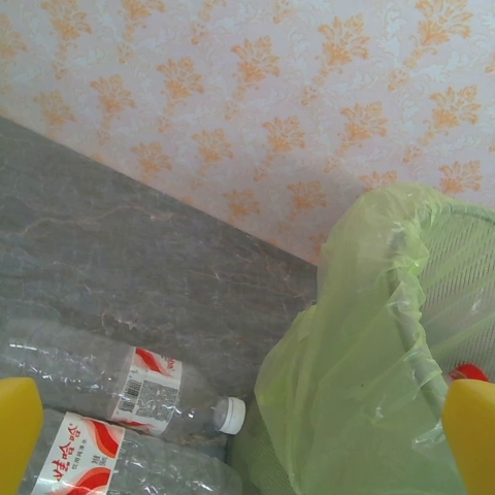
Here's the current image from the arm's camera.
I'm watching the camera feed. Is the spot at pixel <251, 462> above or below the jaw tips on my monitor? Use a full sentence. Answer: In the picture, the spot at pixel <251, 462> is below the jaw tips.
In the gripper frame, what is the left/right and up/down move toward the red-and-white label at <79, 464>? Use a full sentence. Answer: The alignment correction needed for the red-and-white label at <79, 464> in the gripper's frame is 12 centimeters to the left and 19 centimeters down.
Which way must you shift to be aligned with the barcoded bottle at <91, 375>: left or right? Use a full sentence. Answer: Measured against the claw, the barcoded bottle at <91, 375> lies left.
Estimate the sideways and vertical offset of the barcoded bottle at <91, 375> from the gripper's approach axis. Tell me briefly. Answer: It's 12 centimeters to the left and 17 centimeters down.
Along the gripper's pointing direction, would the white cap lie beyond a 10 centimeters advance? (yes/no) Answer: Yes
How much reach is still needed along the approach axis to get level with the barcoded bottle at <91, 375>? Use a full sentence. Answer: The fingertips would come level with the barcoded bottle at <91, 375> after a forward move of 18 centimeters.
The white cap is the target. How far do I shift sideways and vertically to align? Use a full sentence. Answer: Before approaching the white cap, the arm must first move 0 centimeters to the left and 23 centimeters down.
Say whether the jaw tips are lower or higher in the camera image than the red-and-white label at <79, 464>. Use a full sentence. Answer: The jaw tips are higher in the camera image.
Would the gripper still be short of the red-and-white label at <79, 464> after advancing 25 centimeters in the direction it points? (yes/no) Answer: No
